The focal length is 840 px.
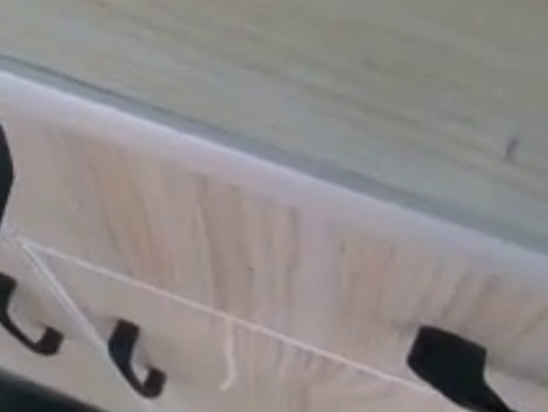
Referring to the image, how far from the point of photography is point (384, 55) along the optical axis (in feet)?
0.656

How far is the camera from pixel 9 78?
0.198 m

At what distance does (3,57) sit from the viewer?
197 millimetres

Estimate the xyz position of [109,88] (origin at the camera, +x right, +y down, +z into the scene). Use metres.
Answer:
(-0.038, -0.027, 0.194)

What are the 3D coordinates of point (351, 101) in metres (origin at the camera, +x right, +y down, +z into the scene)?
(0.018, -0.024, 0.195)

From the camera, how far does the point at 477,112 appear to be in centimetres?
19.6

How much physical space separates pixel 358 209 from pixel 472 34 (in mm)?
52

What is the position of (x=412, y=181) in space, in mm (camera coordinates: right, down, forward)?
(31, -5, 189)

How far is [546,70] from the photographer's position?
0.201 meters

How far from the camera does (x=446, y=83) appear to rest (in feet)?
0.650

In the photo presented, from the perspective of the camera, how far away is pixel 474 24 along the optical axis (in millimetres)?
204

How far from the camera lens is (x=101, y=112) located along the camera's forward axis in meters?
0.195

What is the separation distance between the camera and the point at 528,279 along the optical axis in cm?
19.2
